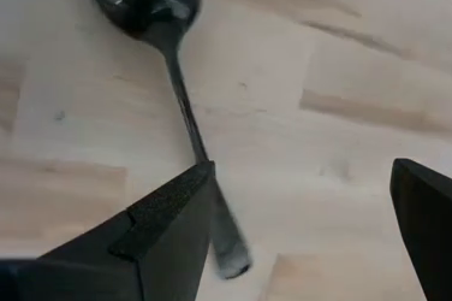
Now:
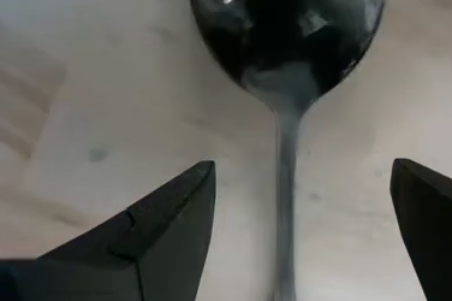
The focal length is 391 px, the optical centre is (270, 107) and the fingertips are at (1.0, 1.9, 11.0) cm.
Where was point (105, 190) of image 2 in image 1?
[72, 141]
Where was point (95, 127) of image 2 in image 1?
[52, 97]
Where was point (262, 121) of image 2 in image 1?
[157, 67]
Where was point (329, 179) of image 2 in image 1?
[214, 95]
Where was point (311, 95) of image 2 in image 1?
[178, 35]
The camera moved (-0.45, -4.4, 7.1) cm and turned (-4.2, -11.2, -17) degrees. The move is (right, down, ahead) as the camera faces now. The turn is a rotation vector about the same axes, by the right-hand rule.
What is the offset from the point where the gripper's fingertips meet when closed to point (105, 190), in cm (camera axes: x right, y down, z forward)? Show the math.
Same point in image 1: (72, 141)
Lens distortion: small
Corrected for the turn = (72, 141) rotated by (4.2, 11.2, 17) degrees = (162, 67)
Shift in y = 67 - 190 = -123 px
Pixels from centre = 67 - 107 = -40 px
Depth = (focal length * move down - pixels from centre * move ahead) / shift = (391 * (-4.4) - (-40) * 7.1) / (-123) = (-1720.4 - (-284)) / (-123) = -1436.4 / (-123) = 11.7 cm
Right of the camera = (x - centre x) * depth / focal length = (105 - 270) * 11.7 / 391 = -4.9 cm
Down from the camera = (y - centre y) * depth / focal length = (190 - 107) * 11.7 / 391 = 2.5 cm
From the fingertips = (right, down, depth) - fingertips = (-4.9, 2.5, 11.7) - (1.0, 1.9, 11.0) = (-5.9, 0.6, 0.7) cm
Would the fingertips close on that exact spot? no
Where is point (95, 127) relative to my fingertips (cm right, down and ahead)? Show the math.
Same point in image 1: (52, 97)
Lens distortion: small
Corrected for the turn = (52, 97) rotated by (4.2, 11.2, 17) degrees = (156, 22)
Shift in y = 22 - 127 = -105 px
Pixels from centre = 22 - 107 = -85 px
Depth = (focal length * move down - pixels from centre * move ahead) / shift = (391 * (-4.4) - (-85) * 7.1) / (-105) = (-1720.4 - (-603.5)) / (-105) = -1116.9 / (-105) = 10.6 cm
Right of the camera = (x - centre x) * depth / focal length = (95 - 270) * 10.6 / 391 = -4.7 cm
Down from the camera = (y - centre y) * depth / focal length = (127 - 107) * 10.6 / 391 = 0.5 cm
From the fingertips = (right, down, depth) - fingertips = (-4.7, 0.5, 10.6) - (1.0, 1.9, 11.0) = (-5.7, -1.4, -0.4) cm
Would the fingertips close on that exact spot? no
